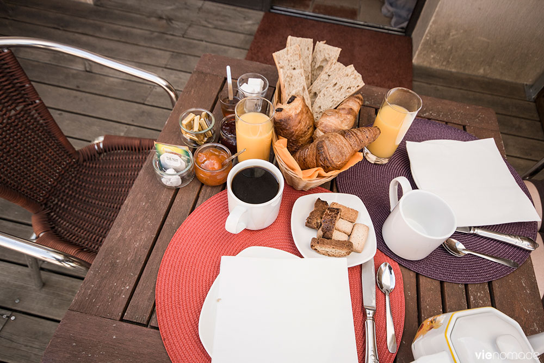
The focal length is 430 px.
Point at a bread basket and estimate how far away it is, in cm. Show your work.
Pixel: (284, 167)
Edges: (276, 85), (306, 189)
Apparent size = √((306 − 276)² + (189 − 85)²) = 108 px
Actual size ≈ 16.4 cm
Distance = focal length × actual size ÷ apparent size = 430 × 16.4 ÷ 108 = 65.3 cm
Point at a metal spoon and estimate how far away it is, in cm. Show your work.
Pixel: (387, 288)
Edges: (383, 262), (392, 351)
Apparent size = √((392 − 383)² + (351 − 262)²) = 89 px
Actual size ≈ 12.5 cm
Distance = focal length × actual size ÷ apparent size = 430 × 12.5 ÷ 89 = 60.4 cm
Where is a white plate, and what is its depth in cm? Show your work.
Pixel: (212, 295)
Edges: (198, 335), (268, 247)
Apparent size = √((268 − 198)² + (335 − 247)²) = 112 px
Actual size ≈ 14.5 cm
Distance = focal length × actual size ÷ apparent size = 430 × 14.5 ÷ 112 = 55.7 cm
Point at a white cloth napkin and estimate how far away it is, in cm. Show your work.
Pixel: (470, 181)
Edges: (406, 143), (538, 219)
Apparent size = √((538 − 406)² + (219 − 143)²) = 152 px
Actual size ≈ 26.0 cm
Distance = focal length × actual size ÷ apparent size = 430 × 26.0 ÷ 152 = 73.6 cm
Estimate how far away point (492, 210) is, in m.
0.701
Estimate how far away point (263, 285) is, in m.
0.549
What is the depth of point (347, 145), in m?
0.635
